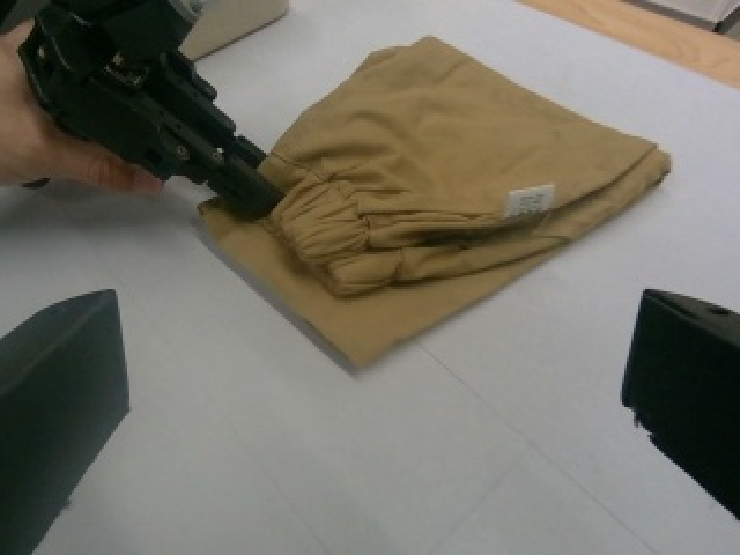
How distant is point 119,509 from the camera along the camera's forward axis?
0.656ft

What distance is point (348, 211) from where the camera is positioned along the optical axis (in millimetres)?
250

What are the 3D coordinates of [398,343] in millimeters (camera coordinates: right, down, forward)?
(13, 32, 247)

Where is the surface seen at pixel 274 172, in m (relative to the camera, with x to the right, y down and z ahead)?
(-0.053, -0.058, 0.272)

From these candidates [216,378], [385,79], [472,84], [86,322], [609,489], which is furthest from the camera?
[472,84]

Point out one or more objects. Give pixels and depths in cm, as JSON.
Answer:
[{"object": "garment", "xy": [463, 149], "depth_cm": 30.4}, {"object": "small white label", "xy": [530, 202], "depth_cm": 24.8}]

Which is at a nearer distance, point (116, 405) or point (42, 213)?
point (116, 405)

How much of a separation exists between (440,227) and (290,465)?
13.0cm

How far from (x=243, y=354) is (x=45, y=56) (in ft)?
0.533

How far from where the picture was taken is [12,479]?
5.7 cm

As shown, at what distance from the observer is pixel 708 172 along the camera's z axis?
1.037ft

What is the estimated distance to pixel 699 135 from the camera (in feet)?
1.101

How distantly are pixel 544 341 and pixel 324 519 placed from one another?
0.131 metres

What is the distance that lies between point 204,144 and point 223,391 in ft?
0.404

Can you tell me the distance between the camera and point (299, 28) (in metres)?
0.417

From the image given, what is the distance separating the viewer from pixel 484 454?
8.57 inches

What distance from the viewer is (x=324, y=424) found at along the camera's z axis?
0.224 m
